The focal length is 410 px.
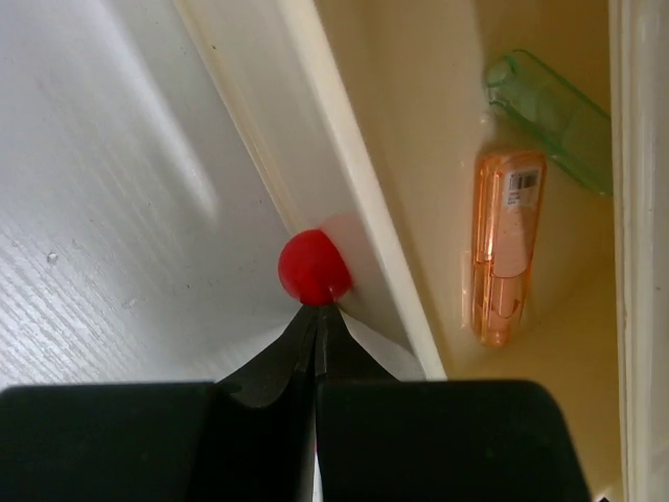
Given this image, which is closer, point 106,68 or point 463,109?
point 106,68

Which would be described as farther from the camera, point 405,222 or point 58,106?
point 405,222

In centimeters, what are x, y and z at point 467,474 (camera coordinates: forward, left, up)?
(2.9, -0.9, -1.6)

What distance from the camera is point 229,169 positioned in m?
0.123

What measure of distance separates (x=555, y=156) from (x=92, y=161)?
0.159 metres

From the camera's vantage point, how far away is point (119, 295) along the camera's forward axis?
121 millimetres

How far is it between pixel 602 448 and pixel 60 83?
0.634ft

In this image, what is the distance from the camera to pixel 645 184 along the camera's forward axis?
75 millimetres

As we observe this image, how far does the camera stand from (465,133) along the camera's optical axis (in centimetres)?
15.0

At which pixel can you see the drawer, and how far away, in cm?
(418, 157), 14.6 cm

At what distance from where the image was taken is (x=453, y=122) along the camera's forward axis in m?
0.147

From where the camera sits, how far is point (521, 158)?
14.8cm

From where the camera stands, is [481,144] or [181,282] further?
[481,144]

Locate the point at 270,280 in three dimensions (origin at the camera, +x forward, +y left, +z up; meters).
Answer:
(0.140, 0.022, -0.009)

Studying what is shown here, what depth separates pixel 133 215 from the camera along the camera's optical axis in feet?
0.380

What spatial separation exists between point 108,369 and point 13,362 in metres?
0.024

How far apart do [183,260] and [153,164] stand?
3.0cm

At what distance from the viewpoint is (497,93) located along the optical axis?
14.7cm
